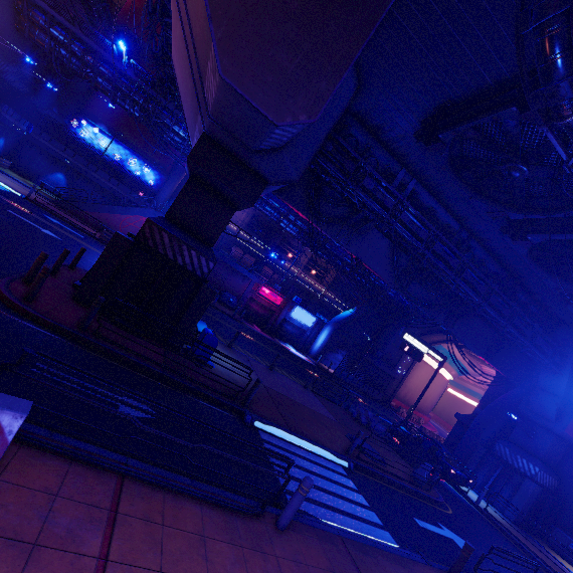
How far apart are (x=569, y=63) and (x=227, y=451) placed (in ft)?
35.8

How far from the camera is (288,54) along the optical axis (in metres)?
8.06

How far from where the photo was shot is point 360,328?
41.6 metres

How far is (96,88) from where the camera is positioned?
90.1 ft

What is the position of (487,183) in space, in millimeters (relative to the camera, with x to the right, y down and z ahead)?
(7730, -3947, 12718)

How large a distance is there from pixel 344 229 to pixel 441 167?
20.9 feet

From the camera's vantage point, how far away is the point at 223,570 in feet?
14.6

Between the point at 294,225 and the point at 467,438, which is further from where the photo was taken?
the point at 294,225

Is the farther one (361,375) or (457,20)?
(361,375)

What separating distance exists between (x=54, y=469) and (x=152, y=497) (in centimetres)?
147

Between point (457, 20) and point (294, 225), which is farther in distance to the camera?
point (294, 225)

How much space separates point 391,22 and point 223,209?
8063mm

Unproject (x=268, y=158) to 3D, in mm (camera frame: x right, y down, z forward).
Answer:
(-630, -4474, 11474)

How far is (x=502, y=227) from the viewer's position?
14.6 meters

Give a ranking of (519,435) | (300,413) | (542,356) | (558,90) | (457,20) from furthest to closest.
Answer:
(519,435)
(542,356)
(300,413)
(457,20)
(558,90)

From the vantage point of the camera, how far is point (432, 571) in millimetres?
7984

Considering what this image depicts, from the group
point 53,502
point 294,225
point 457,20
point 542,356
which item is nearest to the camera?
point 53,502

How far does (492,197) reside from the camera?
13.2 meters

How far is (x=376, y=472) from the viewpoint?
12.8m

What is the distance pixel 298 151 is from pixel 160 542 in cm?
1178

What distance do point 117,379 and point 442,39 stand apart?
13.1 meters

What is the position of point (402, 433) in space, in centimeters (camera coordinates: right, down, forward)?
(679, 866, 1863)

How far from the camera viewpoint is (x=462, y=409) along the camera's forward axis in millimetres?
71436
